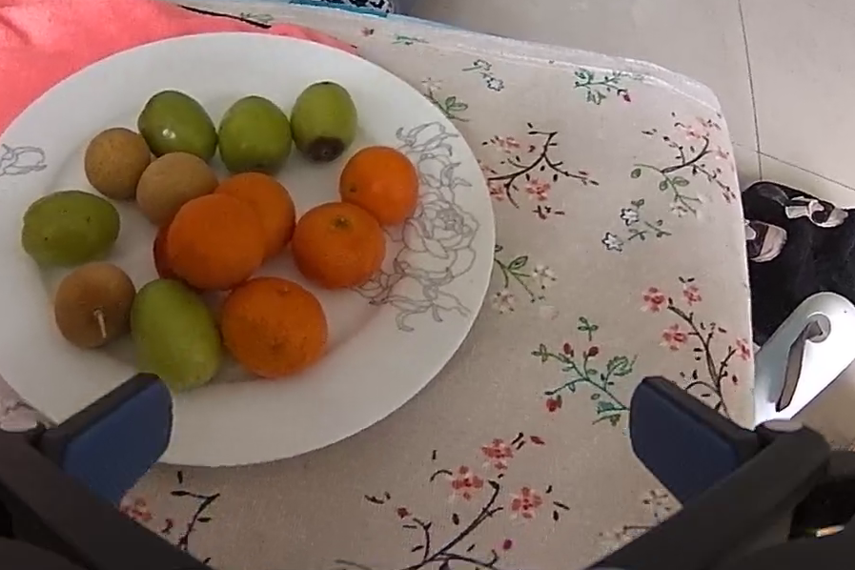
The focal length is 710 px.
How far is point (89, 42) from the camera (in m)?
0.314
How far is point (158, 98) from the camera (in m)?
0.272
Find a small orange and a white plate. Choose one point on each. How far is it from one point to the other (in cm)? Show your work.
Small orange: pixel (379, 178), depth ≈ 26.0 cm
White plate: pixel (396, 329), depth ≈ 24.1 cm
Difference in the image plane ≈ 5.3 cm
Depth difference = 26.0 - 24.1 = 1.9 cm
Distance = √(difference in the image plane² + depth difference²) = √(5.3² + 1.9²) = 5.6 cm
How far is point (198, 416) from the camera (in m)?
0.210
